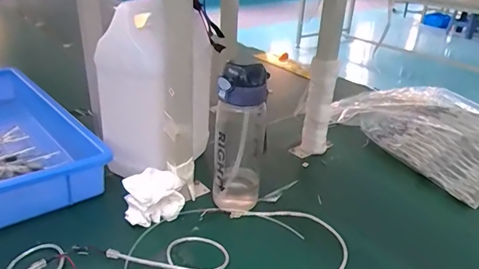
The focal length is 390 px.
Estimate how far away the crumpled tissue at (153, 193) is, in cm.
59.9
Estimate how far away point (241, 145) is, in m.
0.565
